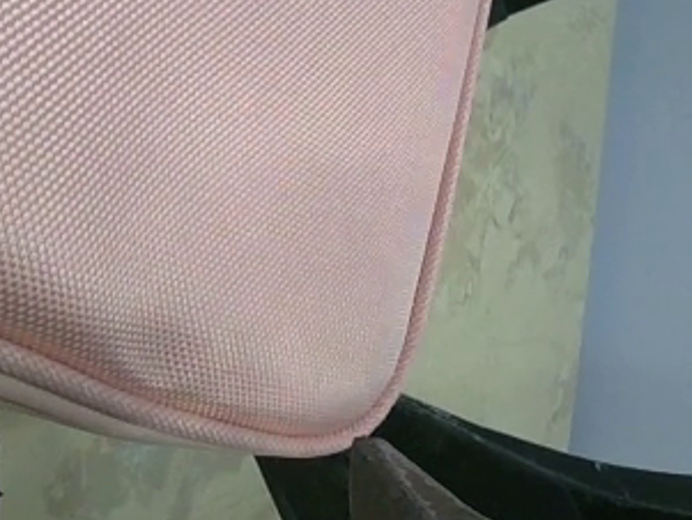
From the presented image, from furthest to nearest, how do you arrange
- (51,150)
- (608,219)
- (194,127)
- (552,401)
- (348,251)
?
(608,219)
(552,401)
(348,251)
(194,127)
(51,150)

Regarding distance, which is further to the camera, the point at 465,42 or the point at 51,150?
the point at 465,42

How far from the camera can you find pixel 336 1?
0.182m

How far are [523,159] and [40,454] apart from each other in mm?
422

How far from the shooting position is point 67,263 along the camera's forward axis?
13.0 centimetres

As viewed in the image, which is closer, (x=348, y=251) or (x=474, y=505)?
(x=348, y=251)

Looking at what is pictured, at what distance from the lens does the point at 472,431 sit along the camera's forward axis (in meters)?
0.233

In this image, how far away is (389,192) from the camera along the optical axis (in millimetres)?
207

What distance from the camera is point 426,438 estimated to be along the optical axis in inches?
9.12

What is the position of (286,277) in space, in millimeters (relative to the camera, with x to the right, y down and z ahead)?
(-12, 4, 178)

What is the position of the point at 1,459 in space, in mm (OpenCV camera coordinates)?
(-97, 56, 239)

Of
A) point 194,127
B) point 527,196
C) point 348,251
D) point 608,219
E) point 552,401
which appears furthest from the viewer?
point 608,219

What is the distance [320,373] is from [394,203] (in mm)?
44

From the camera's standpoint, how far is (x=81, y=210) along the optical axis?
0.132 meters

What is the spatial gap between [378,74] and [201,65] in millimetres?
55

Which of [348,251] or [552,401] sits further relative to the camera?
[552,401]

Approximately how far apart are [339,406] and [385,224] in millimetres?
42

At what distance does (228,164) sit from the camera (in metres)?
0.160

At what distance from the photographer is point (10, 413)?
24.1 centimetres

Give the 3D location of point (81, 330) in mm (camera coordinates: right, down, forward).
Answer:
(-41, 11, 134)

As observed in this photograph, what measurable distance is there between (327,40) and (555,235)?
0.528m

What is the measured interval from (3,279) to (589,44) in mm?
648

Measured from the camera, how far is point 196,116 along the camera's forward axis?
0.152 meters
